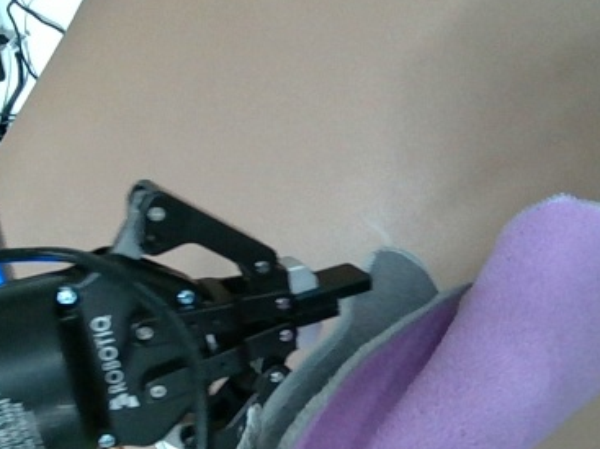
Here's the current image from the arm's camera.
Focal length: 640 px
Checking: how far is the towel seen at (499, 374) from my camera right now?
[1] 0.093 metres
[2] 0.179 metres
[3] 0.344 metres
[2]
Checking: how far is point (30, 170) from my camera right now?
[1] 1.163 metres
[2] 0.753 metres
[2]
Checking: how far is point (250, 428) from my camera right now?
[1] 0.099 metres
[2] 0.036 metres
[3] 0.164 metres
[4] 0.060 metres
[3]
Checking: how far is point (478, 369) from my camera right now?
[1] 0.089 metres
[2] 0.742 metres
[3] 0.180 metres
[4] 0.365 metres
[3]
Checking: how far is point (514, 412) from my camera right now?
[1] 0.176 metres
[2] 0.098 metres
[1]
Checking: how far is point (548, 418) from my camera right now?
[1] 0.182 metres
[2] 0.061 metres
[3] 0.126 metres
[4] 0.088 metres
[1]
